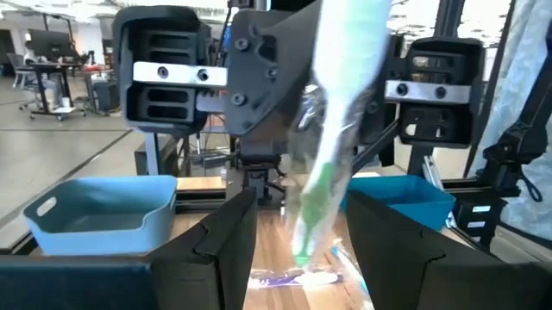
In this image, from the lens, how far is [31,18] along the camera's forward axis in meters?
4.217

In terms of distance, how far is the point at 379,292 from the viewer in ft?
0.266

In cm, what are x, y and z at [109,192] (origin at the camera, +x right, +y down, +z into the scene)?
(-32.1, 6.5, 53.0)

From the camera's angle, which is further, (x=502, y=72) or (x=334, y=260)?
(x=502, y=72)

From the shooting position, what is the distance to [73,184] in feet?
1.670

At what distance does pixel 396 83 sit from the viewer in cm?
14.9

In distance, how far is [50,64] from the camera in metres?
4.368

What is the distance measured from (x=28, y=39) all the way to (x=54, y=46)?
333 mm

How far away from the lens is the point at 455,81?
5.75 inches

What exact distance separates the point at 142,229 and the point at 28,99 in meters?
6.213

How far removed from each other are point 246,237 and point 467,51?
144mm

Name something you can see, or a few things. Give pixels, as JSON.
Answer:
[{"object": "held toothbrush", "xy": [332, 164]}]

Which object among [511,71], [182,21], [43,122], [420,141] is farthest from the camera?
[43,122]

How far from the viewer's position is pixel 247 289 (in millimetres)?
381

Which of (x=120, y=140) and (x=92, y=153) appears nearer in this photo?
(x=92, y=153)

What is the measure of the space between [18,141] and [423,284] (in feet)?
16.792

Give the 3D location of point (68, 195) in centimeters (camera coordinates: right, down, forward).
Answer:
(-37.8, 6.8, 50.0)

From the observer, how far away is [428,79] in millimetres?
153
